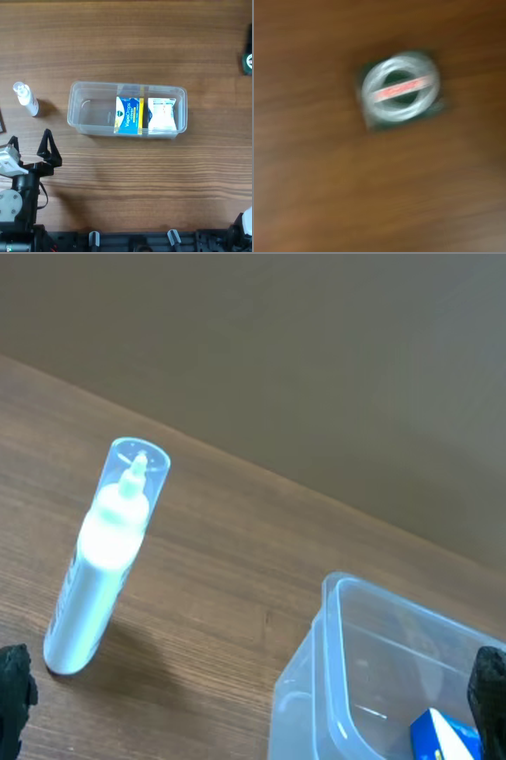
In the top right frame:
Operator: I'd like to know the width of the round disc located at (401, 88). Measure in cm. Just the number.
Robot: 5.7
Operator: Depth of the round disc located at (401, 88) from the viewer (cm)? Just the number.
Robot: 25.6
